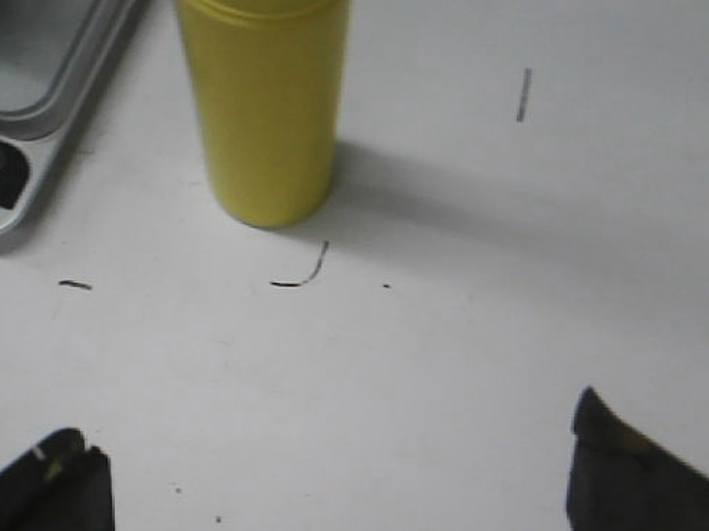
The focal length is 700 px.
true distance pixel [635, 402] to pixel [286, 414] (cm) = 16.4
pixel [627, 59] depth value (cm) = 42.8
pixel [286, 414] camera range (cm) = 31.9
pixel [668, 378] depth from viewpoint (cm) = 34.7
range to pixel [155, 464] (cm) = 30.3
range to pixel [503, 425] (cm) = 32.9
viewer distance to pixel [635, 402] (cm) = 34.0
